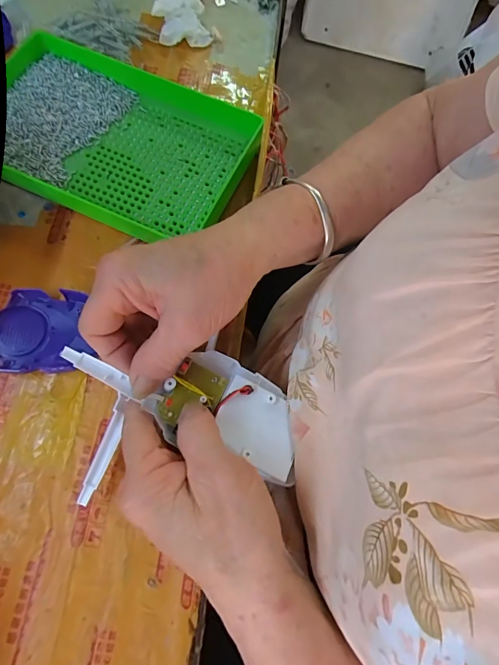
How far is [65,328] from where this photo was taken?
303mm

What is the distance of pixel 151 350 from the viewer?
22.1 centimetres

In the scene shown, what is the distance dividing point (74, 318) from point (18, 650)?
0.697ft

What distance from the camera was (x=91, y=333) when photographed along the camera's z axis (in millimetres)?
222

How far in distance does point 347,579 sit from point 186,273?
0.567 feet

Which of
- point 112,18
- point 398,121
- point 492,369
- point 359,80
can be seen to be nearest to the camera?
point 492,369

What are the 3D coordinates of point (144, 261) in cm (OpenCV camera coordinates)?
(-5.8, -4.0, 20.5)

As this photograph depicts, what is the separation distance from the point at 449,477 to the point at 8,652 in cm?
28.4

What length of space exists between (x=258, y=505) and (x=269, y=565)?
0.025m

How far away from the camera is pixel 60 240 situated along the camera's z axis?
1.062 feet

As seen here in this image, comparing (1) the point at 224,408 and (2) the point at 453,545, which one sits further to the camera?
(1) the point at 224,408

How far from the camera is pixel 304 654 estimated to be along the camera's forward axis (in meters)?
0.186

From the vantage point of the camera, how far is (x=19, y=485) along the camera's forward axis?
27.6cm

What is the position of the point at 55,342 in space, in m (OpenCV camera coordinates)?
(-0.152, 0.006, 0.299)

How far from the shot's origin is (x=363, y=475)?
191mm

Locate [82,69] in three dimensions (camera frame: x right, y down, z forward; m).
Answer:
(-0.161, -0.256, 0.341)

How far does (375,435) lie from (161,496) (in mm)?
108

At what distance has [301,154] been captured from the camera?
1202mm

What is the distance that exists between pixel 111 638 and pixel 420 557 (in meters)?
0.215

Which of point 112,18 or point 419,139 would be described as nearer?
point 419,139

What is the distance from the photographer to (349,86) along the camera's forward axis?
1342 mm

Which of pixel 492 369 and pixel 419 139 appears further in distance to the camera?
pixel 419 139

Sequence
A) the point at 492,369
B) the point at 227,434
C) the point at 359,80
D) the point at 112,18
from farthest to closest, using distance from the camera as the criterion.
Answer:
the point at 359,80 → the point at 112,18 → the point at 227,434 → the point at 492,369
